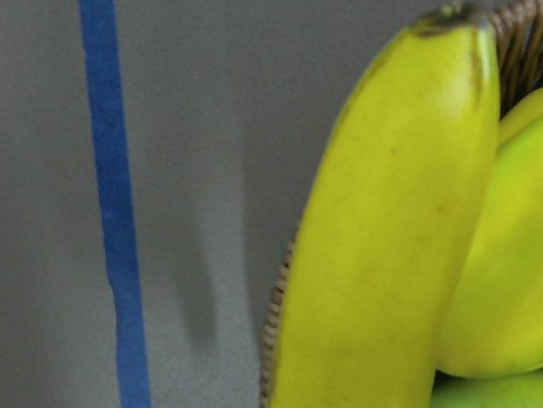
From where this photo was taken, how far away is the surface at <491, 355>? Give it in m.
0.137 m
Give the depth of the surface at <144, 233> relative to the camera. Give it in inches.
7.3 in
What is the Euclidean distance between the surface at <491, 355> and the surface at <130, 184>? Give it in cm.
11.8 cm
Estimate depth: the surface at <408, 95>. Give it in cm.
10.9 cm
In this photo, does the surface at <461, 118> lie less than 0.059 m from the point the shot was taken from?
No
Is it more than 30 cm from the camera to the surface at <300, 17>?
No
